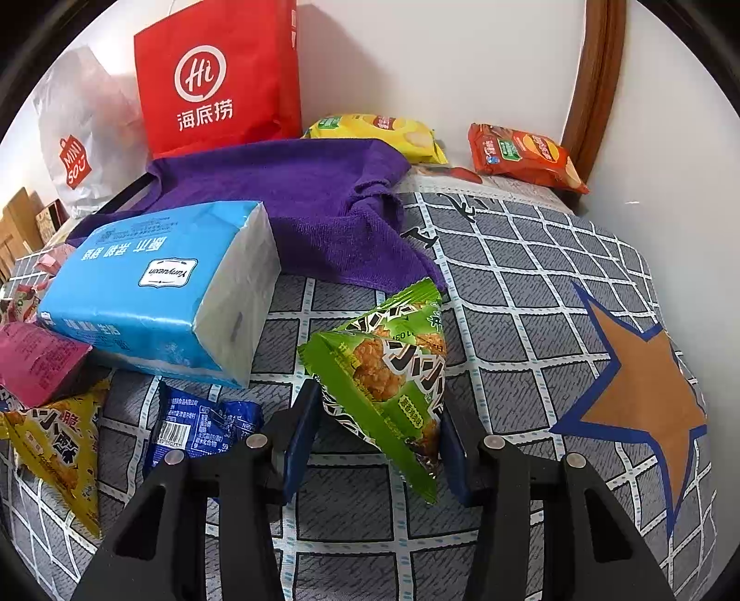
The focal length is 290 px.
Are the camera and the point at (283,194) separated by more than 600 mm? No.
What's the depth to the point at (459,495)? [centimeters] ~6.7 cm.
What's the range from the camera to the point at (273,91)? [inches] ~9.7 in.
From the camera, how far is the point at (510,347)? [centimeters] ~14.2 cm.
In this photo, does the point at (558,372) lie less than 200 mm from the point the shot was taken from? Yes.
